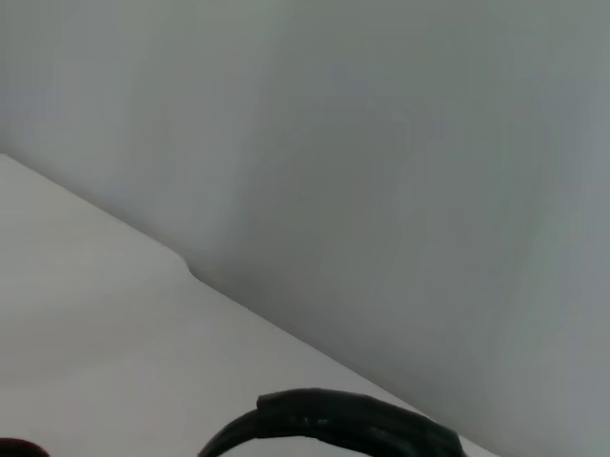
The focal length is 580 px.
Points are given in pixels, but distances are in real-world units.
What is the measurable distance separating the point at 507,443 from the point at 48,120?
2.073ft

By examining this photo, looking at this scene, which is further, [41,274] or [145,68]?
[145,68]

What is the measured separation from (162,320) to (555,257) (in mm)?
309

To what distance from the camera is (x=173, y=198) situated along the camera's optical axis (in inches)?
24.29

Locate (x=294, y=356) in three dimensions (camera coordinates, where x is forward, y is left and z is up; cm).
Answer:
(47.6, 1.4, -10.5)

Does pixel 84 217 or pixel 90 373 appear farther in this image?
pixel 84 217

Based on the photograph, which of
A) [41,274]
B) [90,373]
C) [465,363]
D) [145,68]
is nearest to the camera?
[90,373]

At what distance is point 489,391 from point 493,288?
81mm

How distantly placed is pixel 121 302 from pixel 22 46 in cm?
42.8

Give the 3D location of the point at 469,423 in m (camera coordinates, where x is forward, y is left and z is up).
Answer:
(0.453, -0.123, -0.151)

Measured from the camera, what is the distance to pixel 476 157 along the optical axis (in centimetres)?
42.2

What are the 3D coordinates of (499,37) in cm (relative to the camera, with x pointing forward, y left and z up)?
(40.3, -13.0, 13.3)

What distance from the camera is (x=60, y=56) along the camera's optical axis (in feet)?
2.284

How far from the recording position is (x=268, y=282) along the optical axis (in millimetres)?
554

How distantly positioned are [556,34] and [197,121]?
340mm

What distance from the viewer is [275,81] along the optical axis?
518 mm

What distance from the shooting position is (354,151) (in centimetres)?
48.1

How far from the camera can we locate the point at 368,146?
1.550 feet

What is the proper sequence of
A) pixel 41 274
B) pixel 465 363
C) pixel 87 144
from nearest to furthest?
pixel 465 363 → pixel 41 274 → pixel 87 144

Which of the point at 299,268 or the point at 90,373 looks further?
the point at 299,268

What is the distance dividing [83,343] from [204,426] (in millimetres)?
122

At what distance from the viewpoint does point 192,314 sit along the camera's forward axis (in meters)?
0.503

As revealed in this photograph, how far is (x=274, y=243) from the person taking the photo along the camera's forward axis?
0.544 meters
